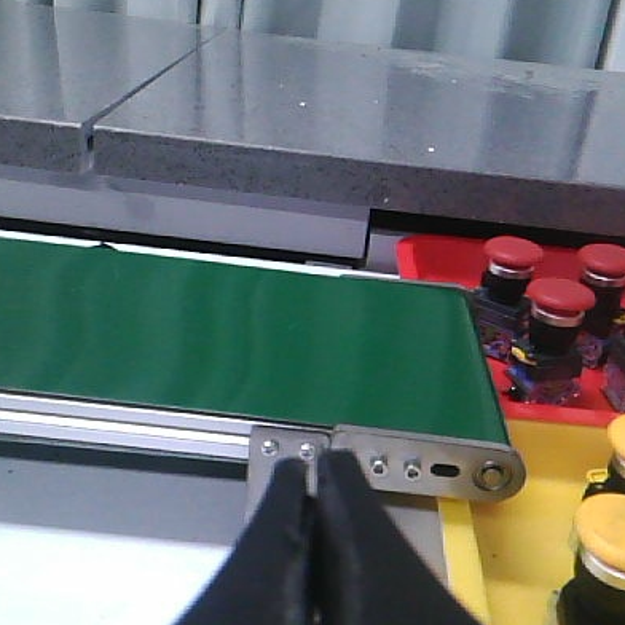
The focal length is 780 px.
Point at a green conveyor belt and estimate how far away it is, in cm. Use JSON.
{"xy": [18, 316], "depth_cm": 38.1}
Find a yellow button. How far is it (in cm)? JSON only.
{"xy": [621, 528], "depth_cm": 28.3}
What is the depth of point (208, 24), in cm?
115.8
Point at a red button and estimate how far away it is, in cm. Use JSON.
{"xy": [514, 252], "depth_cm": 49.9}
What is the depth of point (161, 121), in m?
0.628
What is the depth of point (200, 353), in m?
0.367
